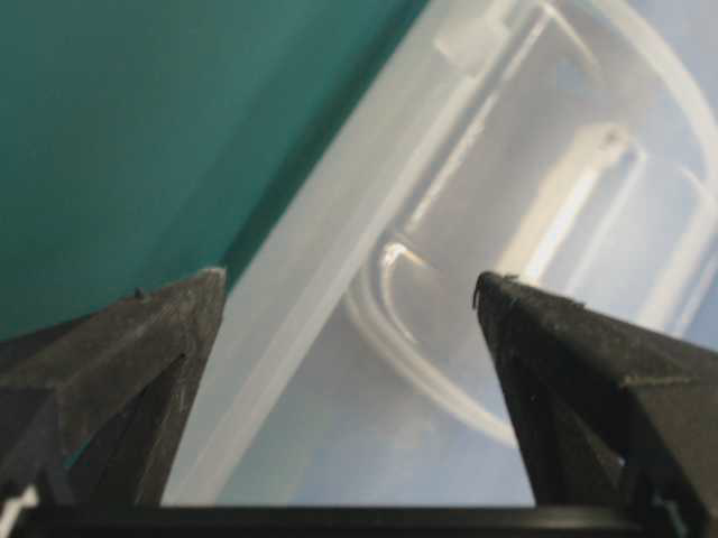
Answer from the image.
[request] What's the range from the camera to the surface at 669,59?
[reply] Estimated at 35.2 centimeters.
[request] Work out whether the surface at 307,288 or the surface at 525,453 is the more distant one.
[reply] Probably the surface at 307,288.
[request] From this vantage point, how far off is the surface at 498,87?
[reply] Depth: 36.2 centimeters.
